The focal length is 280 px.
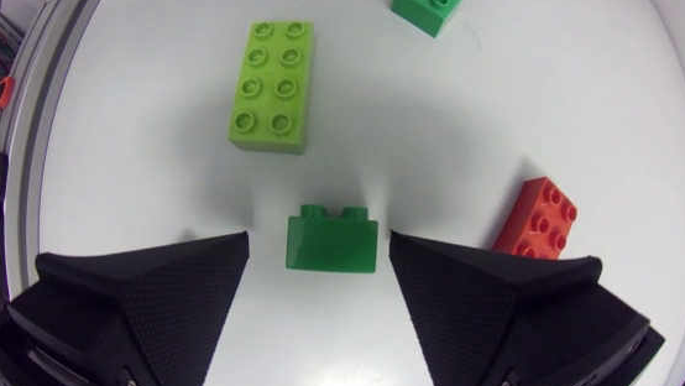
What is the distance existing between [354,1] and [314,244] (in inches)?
5.45

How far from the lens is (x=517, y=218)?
0.120 meters

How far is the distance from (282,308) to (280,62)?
114 mm

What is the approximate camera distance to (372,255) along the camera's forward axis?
0.095 m

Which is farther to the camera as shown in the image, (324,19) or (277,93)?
(324,19)

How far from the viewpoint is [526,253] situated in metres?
0.109

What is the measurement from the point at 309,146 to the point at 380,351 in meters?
0.107

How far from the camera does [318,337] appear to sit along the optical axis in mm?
123

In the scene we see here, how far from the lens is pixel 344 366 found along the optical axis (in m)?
0.122

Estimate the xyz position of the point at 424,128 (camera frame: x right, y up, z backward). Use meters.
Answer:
(0.041, 0.031, -0.133)

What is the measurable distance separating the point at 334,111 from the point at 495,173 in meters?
0.089

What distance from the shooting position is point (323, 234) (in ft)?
0.308

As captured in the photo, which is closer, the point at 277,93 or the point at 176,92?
the point at 277,93

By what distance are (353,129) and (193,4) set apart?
0.141 m

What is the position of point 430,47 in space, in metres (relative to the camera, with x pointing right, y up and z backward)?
(0.051, 0.080, -0.137)

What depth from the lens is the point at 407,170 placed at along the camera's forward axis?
0.131 metres

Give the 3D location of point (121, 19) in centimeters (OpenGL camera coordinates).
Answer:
(-17.3, 13.3, -13.7)

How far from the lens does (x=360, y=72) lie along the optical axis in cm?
13.5

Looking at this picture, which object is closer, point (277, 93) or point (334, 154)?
point (277, 93)

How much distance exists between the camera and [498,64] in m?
0.137

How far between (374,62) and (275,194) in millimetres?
84
